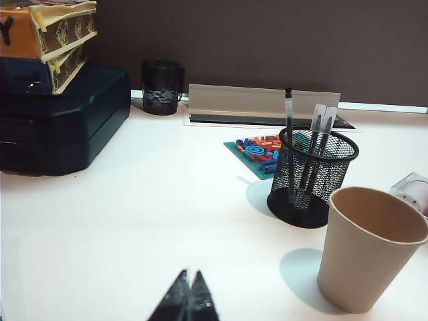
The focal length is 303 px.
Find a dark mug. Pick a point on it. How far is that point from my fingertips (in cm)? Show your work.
Where the fingertips would meet: pixel (190, 282), depth ≈ 9.5 cm
Dark mug: pixel (161, 87), depth ≈ 61.9 cm
Ahead = object depth - fingertip depth = 61.9 - 9.5 = 52.4 cm
Right of the fingertips ≈ -10.9 cm
Down from the fingertips ≈ -18.8 cm
Straight-line distance = √(ahead² + right² + down²) = √(52.4² + (-10.9)² + (-18.8)²) = 56.7 cm
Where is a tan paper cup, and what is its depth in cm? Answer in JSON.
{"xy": [371, 248], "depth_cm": 22.7}
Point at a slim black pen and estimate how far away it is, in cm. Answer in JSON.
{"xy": [289, 113], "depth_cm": 36.4}
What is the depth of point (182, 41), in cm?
65.7
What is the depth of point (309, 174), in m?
0.337
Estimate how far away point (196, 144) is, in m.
0.539
